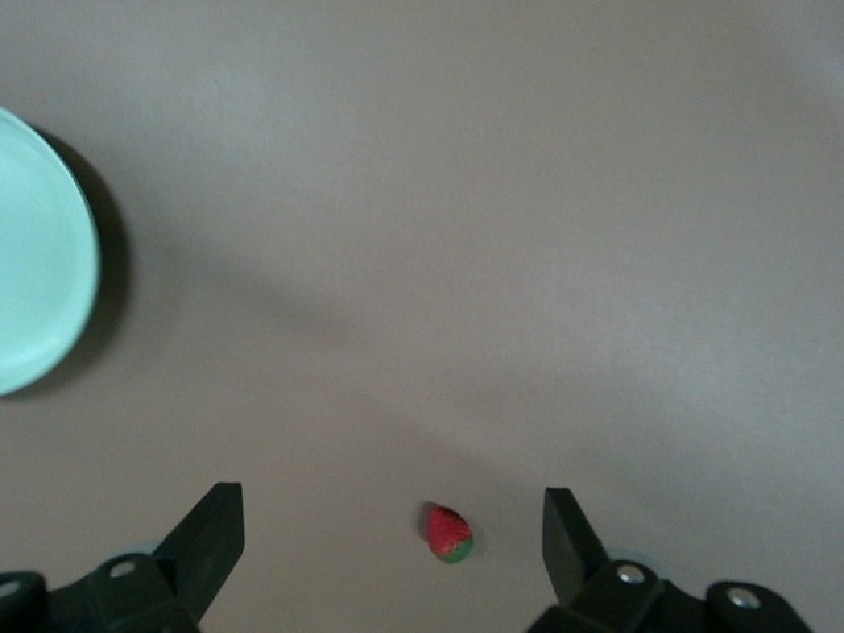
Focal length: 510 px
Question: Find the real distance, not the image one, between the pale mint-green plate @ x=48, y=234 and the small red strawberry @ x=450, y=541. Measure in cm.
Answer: 35 cm

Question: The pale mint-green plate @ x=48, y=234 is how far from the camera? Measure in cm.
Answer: 35 cm

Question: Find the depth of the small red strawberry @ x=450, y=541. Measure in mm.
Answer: 346 mm

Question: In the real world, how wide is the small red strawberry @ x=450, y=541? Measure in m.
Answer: 0.03 m

